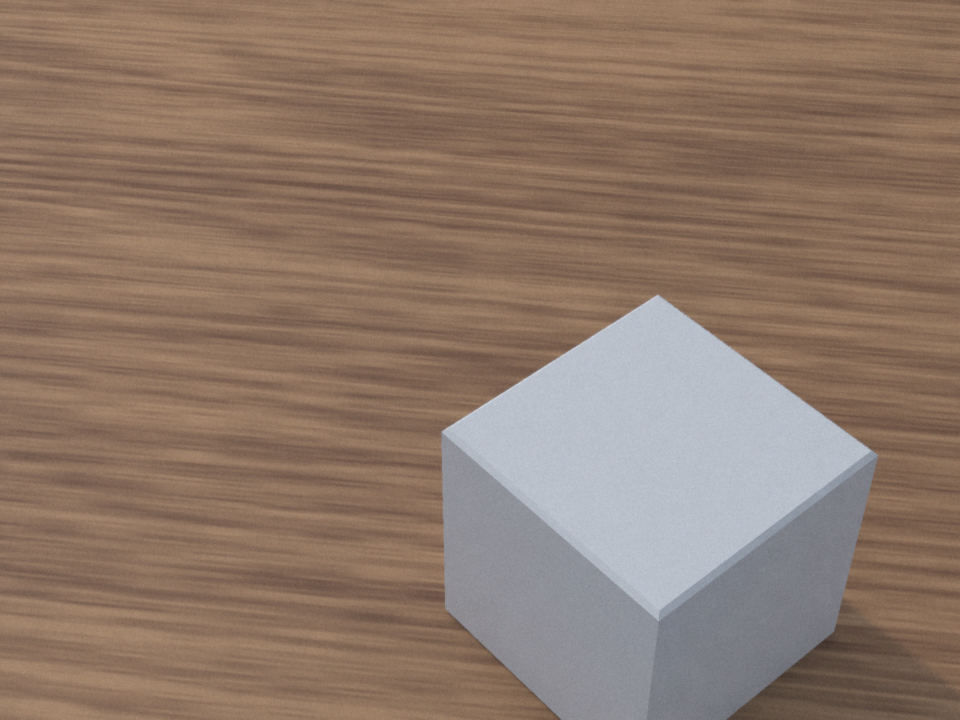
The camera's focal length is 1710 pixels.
* **nearer item, the block at (650, 524) vs the surface at (166, 361):** The block at (650, 524)
* **the surface at (596, 320) camera range:** 383 mm
* **3D dist the block at (650, 524) to the surface at (518, 605):** 36 mm
* **the surface at (488, 531) depth from viewpoint:** 295 mm
* **distance camera to the surface at (787, 649):** 310 mm
* **camera range to the surface at (582, 387):** 296 mm
